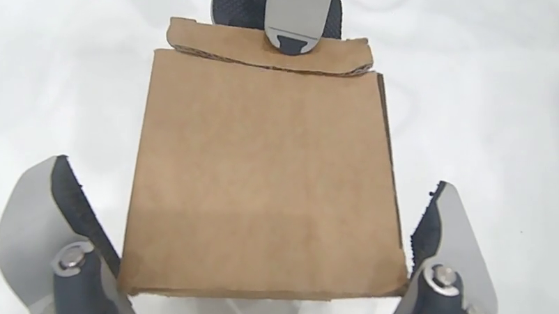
Input: depth of the carton
Output: approx. 0.097 metres
Input: Estimate the carton's real width, not how big it looks in the image.
Output: approx. 0.079 metres
